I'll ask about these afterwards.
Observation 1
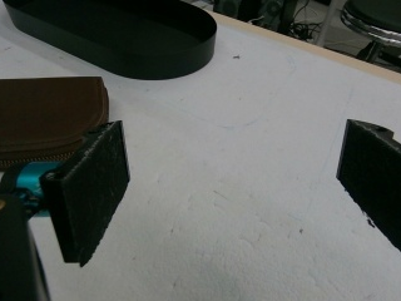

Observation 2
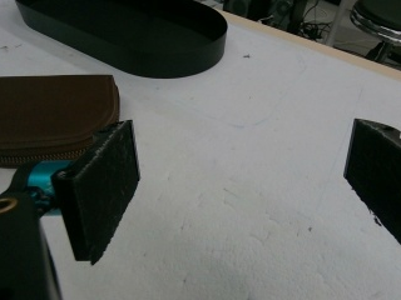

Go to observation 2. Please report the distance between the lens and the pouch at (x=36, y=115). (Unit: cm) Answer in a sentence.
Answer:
Measured from the camera, the pouch at (x=36, y=115) is 20.3 centimeters away.
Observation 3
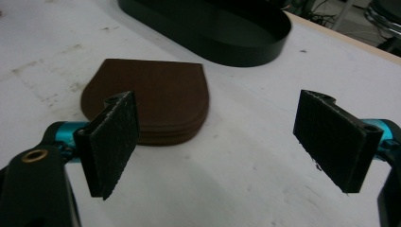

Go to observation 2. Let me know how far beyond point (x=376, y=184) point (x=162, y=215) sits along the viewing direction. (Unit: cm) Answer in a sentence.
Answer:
From the camera, point (x=162, y=215) is more distant than point (x=376, y=184) by 9.8 centimeters.
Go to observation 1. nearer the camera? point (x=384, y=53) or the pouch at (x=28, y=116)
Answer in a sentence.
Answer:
Of point (x=384, y=53) and the pouch at (x=28, y=116), the one in front from the camera's view is the pouch at (x=28, y=116).
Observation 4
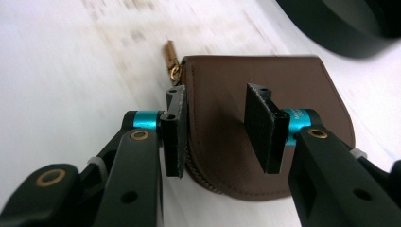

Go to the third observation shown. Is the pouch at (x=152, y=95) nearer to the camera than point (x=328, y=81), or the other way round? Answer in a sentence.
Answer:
Of point (x=328, y=81) and the pouch at (x=152, y=95), the one in front from the camera's view is the pouch at (x=152, y=95).
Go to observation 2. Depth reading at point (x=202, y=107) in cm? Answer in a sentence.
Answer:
Along the camera's viewing axis, point (x=202, y=107) is 26.4 centimeters out.
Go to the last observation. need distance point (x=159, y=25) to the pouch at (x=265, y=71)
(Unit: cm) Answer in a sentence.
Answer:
distance from point (x=159, y=25) to the pouch at (x=265, y=71) is roughly 8.4 centimeters
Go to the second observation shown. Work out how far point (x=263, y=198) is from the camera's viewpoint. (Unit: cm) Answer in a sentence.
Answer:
In camera coordinates, point (x=263, y=198) has a depth of 19.6 centimeters.
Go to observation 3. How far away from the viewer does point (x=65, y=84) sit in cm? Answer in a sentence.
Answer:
In camera coordinates, point (x=65, y=84) has a depth of 21.1 centimeters.
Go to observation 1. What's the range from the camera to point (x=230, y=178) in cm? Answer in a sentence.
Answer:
The distance between the lens and point (x=230, y=178) is 20.8 centimeters.
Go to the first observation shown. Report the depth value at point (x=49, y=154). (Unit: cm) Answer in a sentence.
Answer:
The range from the camera to point (x=49, y=154) is 19.1 centimeters.
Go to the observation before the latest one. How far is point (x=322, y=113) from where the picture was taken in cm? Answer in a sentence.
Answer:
In camera coordinates, point (x=322, y=113) has a depth of 8.7 centimeters.
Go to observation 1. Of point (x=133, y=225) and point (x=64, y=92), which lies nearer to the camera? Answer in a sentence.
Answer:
Of point (x=133, y=225) and point (x=64, y=92), the one in front from the camera's view is point (x=133, y=225).
